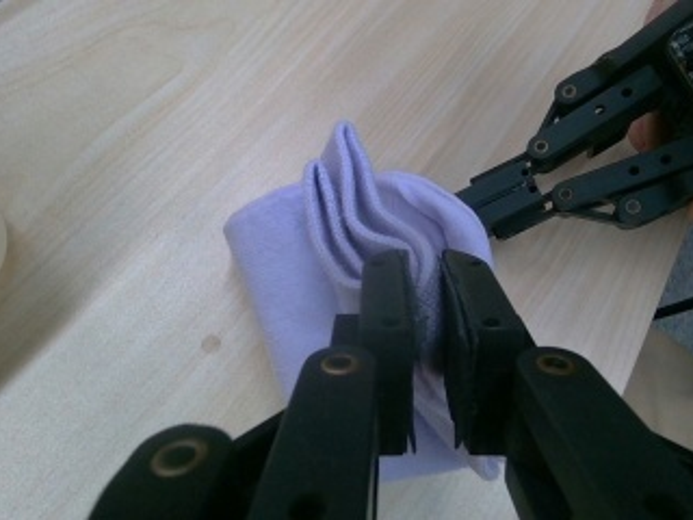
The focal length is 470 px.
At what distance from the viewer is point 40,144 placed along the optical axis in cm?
17.1

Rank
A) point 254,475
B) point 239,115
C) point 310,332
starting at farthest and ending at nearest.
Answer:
point 239,115, point 310,332, point 254,475

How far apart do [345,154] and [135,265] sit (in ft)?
0.311

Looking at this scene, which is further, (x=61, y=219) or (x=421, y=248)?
(x=61, y=219)

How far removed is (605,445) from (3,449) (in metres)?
0.163

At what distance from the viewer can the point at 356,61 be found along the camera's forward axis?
212 millimetres

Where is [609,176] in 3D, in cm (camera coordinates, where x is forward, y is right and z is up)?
(14.1, 8.2, 2.6)

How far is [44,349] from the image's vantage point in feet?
0.503

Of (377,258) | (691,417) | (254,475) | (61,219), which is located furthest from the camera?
(691,417)

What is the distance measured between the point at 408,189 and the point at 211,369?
0.315 feet

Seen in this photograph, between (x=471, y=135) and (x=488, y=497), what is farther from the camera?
(x=471, y=135)

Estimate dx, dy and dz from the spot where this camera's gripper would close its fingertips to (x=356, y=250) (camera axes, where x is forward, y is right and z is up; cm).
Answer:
(0.3, -1.5, 1.0)

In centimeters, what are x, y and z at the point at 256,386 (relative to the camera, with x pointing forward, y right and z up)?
(16.4, -3.1, -4.4)

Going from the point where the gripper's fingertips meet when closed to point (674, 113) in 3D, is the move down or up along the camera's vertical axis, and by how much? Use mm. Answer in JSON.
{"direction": "up", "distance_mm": 56}

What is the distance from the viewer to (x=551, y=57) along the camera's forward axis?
0.244 meters

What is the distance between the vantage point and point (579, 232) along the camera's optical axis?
0.704ft

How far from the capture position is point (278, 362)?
0.155 meters

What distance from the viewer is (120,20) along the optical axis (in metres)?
0.191

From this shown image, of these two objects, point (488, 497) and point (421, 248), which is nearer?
point (421, 248)

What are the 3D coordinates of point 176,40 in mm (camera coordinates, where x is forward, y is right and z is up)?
(195, -69, 89)

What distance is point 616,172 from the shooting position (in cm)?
14.1

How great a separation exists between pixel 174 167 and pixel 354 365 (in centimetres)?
13.8

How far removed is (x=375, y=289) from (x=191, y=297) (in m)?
0.101

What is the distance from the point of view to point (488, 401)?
7.5cm

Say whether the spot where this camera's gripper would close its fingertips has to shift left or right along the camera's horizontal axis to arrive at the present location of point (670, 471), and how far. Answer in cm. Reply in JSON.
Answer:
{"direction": "right", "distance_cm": 1.8}

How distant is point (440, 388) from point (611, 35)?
0.264 metres

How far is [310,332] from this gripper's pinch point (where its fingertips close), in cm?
4.2
